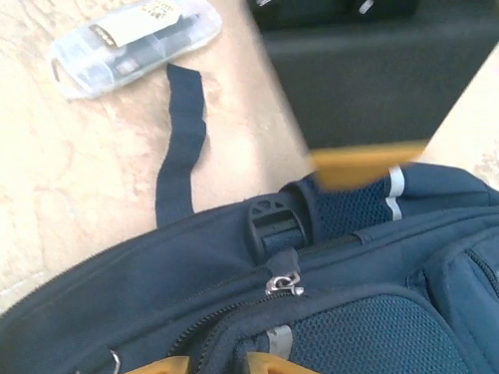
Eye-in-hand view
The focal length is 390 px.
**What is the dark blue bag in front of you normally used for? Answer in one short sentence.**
It is used for carrying belongings.

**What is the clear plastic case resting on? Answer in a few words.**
A beige, marbled surface

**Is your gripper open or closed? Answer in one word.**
Open

**Can you tell me the distance from the gripper's fingers to the strap located at (x=181, y=143) (inches)? Just the number.**
7.5

